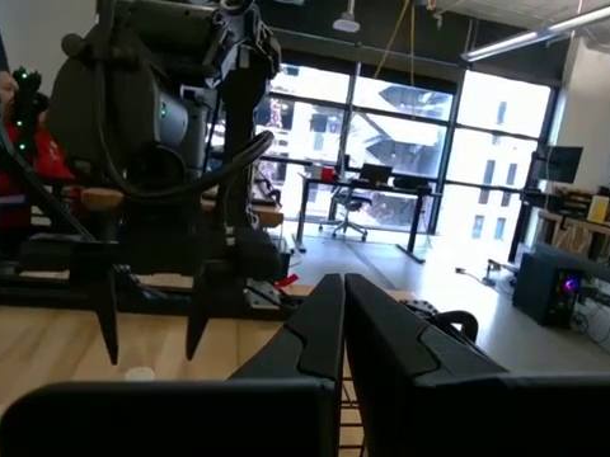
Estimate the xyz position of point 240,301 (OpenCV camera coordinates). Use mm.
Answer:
(-102, 116, 663)

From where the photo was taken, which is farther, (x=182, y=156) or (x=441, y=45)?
(x=441, y=45)

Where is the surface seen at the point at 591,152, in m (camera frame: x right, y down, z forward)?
(3.063, -0.808, 4.300)

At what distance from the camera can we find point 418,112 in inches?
175.19

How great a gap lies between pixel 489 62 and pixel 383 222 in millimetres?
2084

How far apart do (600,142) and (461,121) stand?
1463 mm

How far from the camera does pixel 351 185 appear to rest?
4.082 meters

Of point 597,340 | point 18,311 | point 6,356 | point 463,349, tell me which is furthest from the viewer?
point 597,340

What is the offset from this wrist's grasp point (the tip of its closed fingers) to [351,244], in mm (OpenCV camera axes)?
(502, 155, 4455)

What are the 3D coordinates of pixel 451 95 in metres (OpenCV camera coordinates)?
(1.598, -1.447, 4.428)

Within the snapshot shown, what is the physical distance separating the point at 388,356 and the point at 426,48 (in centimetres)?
481.3

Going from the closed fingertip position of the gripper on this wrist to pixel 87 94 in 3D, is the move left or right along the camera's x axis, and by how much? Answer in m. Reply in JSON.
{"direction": "left", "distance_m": 0.139}

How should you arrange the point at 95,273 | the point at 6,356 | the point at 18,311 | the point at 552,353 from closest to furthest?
the point at 95,273, the point at 6,356, the point at 18,311, the point at 552,353

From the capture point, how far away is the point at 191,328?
13.57 inches

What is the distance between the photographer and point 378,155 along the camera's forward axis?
4.514 metres

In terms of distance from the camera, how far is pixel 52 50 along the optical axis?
3.166m

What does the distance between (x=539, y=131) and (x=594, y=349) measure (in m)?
2.760

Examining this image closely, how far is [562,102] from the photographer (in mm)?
4346

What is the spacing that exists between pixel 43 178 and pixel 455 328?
1596 millimetres

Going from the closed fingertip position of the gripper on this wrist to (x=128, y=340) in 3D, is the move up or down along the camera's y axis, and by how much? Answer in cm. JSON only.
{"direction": "down", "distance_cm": 13.2}

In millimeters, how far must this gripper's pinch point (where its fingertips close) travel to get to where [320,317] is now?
32

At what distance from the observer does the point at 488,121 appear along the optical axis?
14.790 feet

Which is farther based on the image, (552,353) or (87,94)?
(552,353)

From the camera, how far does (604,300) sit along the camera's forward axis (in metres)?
2.982

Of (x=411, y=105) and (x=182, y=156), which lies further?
(x=411, y=105)

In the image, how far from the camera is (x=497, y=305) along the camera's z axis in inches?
129.61

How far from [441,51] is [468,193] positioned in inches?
61.84
